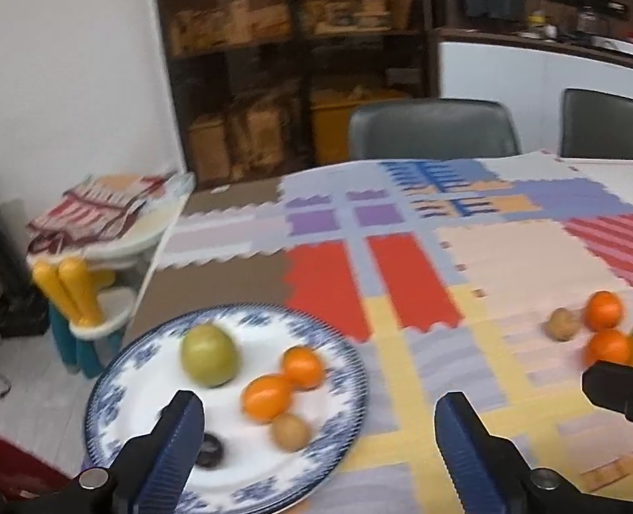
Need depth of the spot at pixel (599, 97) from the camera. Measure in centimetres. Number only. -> 84
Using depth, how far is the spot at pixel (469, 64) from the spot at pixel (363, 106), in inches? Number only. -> 23
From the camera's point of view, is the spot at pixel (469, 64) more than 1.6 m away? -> nope
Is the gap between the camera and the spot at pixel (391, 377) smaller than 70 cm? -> yep
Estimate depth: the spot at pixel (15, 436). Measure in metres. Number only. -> 1.05
